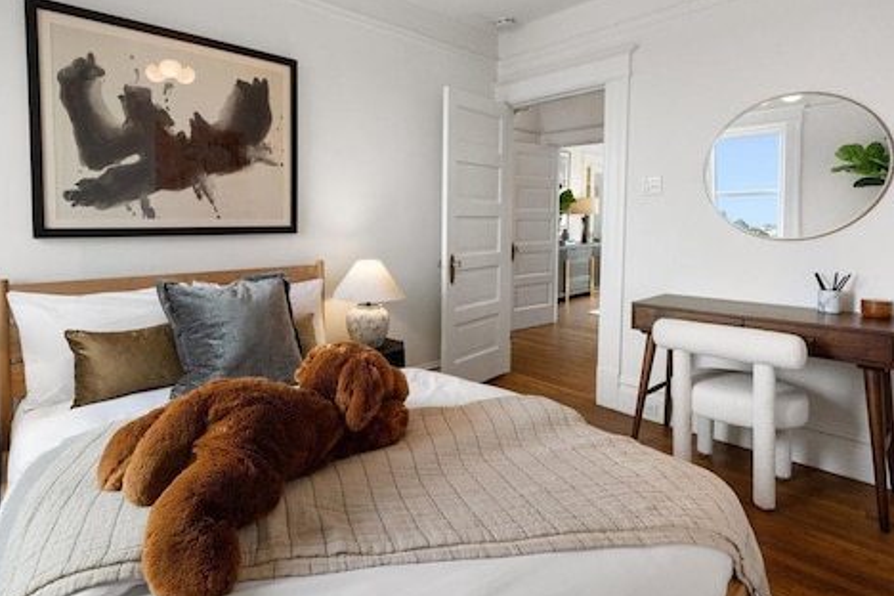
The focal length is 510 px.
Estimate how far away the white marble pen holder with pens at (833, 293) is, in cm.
239.6
